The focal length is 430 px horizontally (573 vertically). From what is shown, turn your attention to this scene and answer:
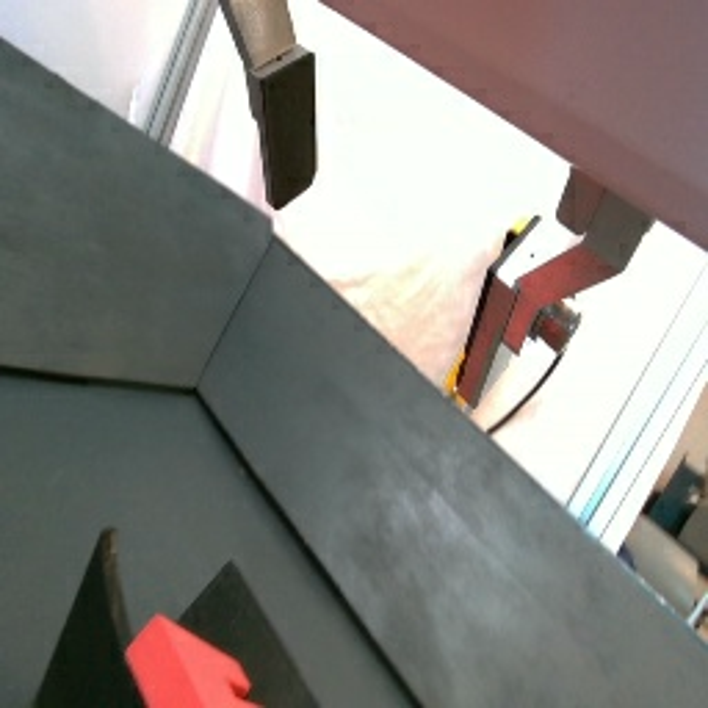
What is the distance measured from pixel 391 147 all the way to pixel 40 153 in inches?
17.40

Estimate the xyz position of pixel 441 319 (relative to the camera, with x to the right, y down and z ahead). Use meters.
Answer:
(0.130, -0.038, 0.590)

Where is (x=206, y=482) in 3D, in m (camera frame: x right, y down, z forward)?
(-0.127, 0.085, 0.392)

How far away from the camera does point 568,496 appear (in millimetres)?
494

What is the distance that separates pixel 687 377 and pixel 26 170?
0.636m

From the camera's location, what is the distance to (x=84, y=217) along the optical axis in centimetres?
39.4

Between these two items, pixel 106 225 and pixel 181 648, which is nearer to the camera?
pixel 181 648

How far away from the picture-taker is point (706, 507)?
2.757 m

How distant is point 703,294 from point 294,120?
50.8 centimetres

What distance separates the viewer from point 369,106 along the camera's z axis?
669 mm

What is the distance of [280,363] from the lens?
0.505 meters

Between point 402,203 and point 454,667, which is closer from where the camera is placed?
point 454,667

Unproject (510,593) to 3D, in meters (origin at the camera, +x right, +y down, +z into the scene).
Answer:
(0.144, 0.155, 0.376)

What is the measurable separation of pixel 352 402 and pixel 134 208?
0.273m

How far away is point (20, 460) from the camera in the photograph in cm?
28.7

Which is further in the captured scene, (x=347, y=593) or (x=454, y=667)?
(x=347, y=593)

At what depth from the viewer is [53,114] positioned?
0.381 meters

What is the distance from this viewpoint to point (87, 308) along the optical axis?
0.388m

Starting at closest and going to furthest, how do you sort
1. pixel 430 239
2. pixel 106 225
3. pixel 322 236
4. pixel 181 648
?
pixel 181 648, pixel 106 225, pixel 430 239, pixel 322 236

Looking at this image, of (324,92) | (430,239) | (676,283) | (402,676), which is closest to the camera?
(402,676)

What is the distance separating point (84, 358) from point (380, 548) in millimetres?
295

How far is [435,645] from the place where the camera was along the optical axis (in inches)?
13.94

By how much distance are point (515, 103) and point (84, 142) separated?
44.2 cm
